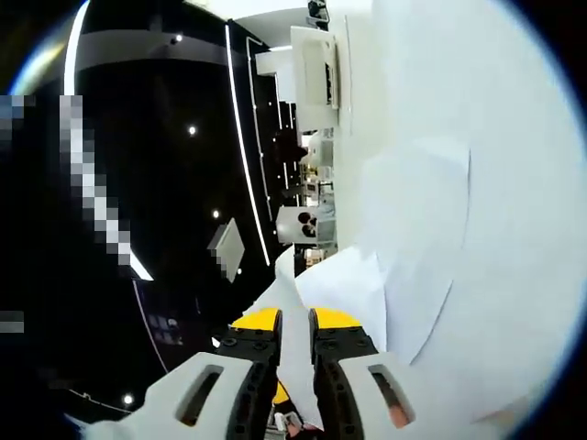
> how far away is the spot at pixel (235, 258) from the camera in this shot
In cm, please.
around 358.3 centimeters
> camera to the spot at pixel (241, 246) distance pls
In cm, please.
around 388.9 centimeters
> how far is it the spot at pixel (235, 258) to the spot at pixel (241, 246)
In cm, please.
around 37.9 centimeters
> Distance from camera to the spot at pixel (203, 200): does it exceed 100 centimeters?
yes
